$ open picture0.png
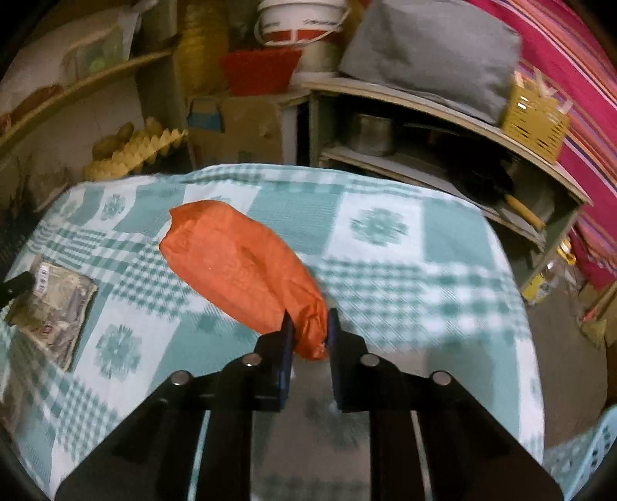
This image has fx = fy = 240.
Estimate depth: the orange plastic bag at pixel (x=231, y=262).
About 139 mm from the camera.

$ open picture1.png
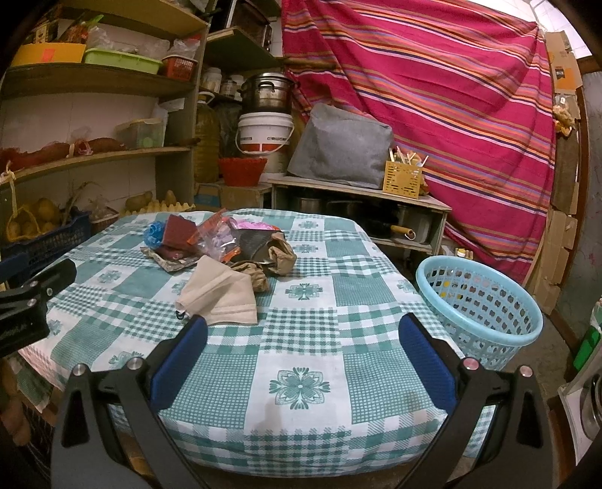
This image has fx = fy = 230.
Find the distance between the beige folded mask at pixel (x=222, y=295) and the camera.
Roughly 240 mm.

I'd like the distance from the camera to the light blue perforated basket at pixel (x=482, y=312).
Estimated at 361 mm.

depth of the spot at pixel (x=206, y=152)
It's roughly 1035 mm from the lens.

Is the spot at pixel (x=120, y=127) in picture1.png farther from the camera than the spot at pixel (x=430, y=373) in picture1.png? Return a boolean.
True

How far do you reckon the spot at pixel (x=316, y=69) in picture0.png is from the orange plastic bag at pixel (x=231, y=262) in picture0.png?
The distance is about 751 mm.

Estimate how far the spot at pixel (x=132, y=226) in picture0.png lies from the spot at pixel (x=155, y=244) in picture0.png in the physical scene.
Roughly 57 mm.

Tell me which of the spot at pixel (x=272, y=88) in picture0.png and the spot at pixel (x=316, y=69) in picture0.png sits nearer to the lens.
I'd say the spot at pixel (x=272, y=88) in picture0.png.

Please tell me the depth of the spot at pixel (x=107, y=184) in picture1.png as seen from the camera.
I'd say 697 mm.

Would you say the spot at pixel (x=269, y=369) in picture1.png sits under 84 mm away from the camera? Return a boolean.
False

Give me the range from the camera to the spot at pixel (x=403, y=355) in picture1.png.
200 mm or so.

